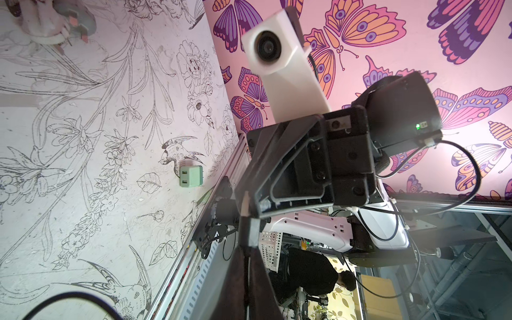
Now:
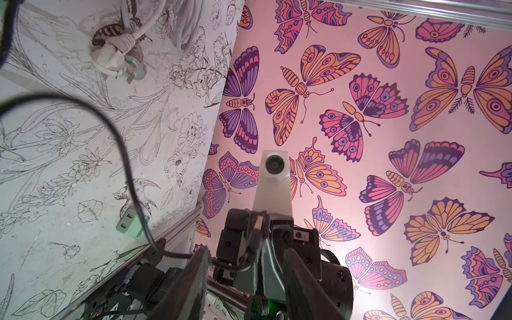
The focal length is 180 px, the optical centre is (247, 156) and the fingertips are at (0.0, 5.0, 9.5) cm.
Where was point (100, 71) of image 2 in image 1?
[47, 44]
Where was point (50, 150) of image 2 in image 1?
[77, 152]
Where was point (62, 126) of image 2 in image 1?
[67, 125]
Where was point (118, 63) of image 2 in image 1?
[53, 21]
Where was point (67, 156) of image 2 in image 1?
[95, 149]
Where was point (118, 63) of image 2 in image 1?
[54, 22]
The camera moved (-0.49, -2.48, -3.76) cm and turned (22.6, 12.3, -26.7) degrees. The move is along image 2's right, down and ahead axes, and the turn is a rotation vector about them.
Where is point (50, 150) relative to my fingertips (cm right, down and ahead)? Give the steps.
Match in image 1: (77, 152)
Lens distortion: small
With the camera's turn undone = (77, 152) rotated by (-22.6, -12.3, 26.7) degrees = (1, 123)
Disparity in x = 1 - 50 = -49 px
Pixels from centre = 1 - 247 = -246 px
Depth = (focal length · move right - pixels from centre · move ahead) / disparity = (180 · (-0.49) - (-246) · (-3.76)) / (-49) = (-88.2 - 924.96) / (-49) = -1013.16 / (-49) = 20.7 cm
Right of the camera = (x - centre x) · depth / focal length = (50 - 247) · 20.7 / 180 = -22.7 cm
Down from the camera = (y - centre y) · depth / focal length = (150 - 156) · 20.7 / 180 = -0.7 cm
From the fingertips = (right, down, depth) - fingertips = (-22.7, -0.7, 20.7) - (0.0, 5.0, 9.5) = (-22.7, -5.7, 11.2) cm
If I closed now, would that point be between the fingertips? no
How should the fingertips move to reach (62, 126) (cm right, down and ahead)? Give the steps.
Match in image 1: (67, 125)
Lens distortion: small
With the camera's turn undone = (67, 125) rotated by (-22.6, -12.3, 26.7) degrees = (19, 94)
Disparity in x = 19 - 62 = -43 px
Pixels from centre = 19 - 247 = -228 px
Depth = (focal length · move right - pixels from centre · move ahead) / disparity = (180 · (-0.49) - (-228) · (-3.76)) / (-43) = (-88.2 - 857.28) / (-43) = -945.48 / (-43) = 22.0 cm
Right of the camera = (x - centre x) · depth / focal length = (62 - 247) · 22.0 / 180 = -22.6 cm
Down from the camera = (y - centre y) · depth / focal length = (126 - 156) · 22.0 / 180 = -3.7 cm
From the fingertips = (right, down, depth) - fingertips = (-22.6, -3.7, 22.0) - (0.0, 5.0, 9.5) = (-22.6, -8.7, 12.5) cm
If I closed now, would that point be between the fingertips? no
